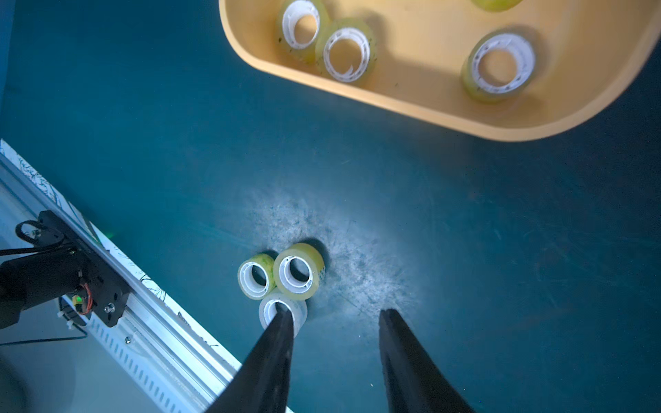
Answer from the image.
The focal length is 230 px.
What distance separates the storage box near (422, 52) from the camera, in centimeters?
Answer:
Maybe 18.6 cm.
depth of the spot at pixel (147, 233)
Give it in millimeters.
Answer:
Depth: 301 mm.
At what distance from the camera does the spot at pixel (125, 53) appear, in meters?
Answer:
0.283 m, roughly.
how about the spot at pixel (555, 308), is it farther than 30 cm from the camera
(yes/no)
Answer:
No.
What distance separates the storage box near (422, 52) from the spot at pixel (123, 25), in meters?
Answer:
The distance is about 0.350 m.
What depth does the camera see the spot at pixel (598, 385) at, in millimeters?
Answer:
About 175 mm.
